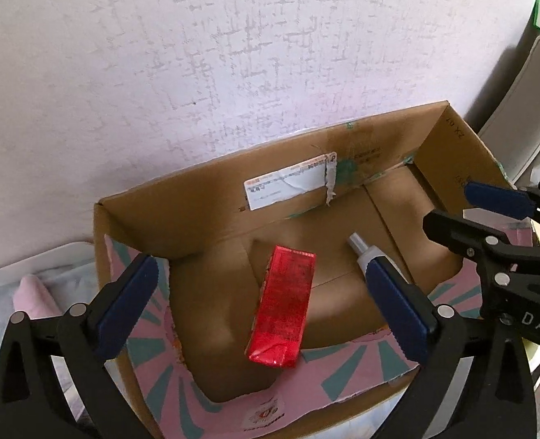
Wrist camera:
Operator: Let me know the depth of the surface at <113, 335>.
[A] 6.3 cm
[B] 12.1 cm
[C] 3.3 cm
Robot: [A] 6.3 cm
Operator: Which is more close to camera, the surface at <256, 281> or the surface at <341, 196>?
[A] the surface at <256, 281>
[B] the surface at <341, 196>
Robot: [A] the surface at <256, 281>
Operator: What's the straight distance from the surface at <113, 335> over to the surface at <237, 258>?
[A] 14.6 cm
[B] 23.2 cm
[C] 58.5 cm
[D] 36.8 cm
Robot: [A] 14.6 cm
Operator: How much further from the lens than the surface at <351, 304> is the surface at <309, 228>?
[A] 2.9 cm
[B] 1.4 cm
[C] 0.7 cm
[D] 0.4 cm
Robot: [A] 2.9 cm
